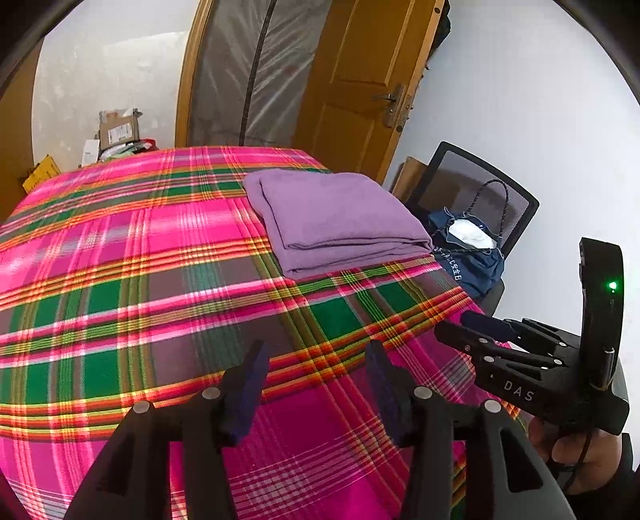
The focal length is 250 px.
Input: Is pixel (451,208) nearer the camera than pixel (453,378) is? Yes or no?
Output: No
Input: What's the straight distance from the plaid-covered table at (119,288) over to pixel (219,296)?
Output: 99 millimetres
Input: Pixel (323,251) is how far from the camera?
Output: 240 millimetres
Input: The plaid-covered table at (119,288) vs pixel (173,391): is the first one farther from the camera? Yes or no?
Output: Yes
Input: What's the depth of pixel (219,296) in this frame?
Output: 195 millimetres
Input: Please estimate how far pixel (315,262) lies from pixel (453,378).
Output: 171 millimetres
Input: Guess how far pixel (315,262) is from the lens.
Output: 235 millimetres
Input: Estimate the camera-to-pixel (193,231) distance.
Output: 248 millimetres
